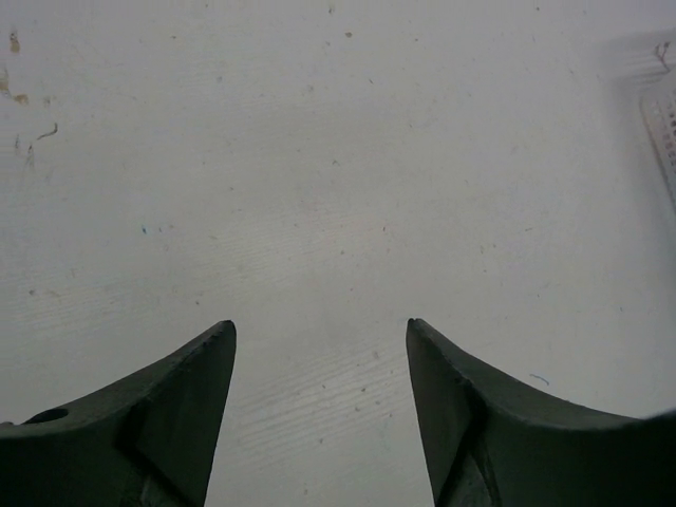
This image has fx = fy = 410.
Prompt: Which of these is closer to the viewer: the spot at (207, 118) or the spot at (538, 394)?
A. the spot at (538, 394) B. the spot at (207, 118)
Response: A.

Prompt: What is the distance between the camera and the spot at (506, 205)?
A. 9.5 cm B. 19.6 cm C. 4.6 cm D. 40.6 cm
Response: D.

Prompt: Tell me if the spot at (413, 465) is beyond 50 cm from the camera.
A. No B. Yes
Response: A.

